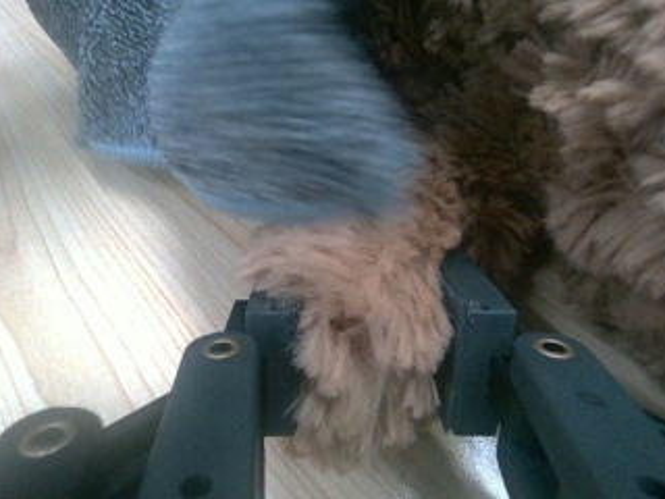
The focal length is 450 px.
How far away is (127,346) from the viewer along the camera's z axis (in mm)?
126

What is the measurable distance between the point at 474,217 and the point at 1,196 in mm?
175

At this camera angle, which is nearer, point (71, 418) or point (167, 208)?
point (71, 418)

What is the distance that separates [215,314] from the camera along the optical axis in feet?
0.420

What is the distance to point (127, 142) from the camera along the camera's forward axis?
16.3 centimetres

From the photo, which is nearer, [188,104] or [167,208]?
[188,104]

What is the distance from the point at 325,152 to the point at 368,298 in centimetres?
2.6

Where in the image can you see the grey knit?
[267, 115]

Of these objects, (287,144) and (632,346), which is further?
(632,346)

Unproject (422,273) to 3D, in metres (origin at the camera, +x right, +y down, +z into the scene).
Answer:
(0.016, 0.004, 0.080)

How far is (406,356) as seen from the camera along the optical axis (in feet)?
0.237

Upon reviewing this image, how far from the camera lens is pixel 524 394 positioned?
0.210 ft

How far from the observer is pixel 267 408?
7.5 cm

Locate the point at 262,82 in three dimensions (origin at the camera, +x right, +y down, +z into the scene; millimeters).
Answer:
(-12, -28, 75)

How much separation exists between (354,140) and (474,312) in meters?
0.035

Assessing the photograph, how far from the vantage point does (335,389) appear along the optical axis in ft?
0.232

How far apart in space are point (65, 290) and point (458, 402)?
124 millimetres

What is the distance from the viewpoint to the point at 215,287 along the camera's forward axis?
134mm
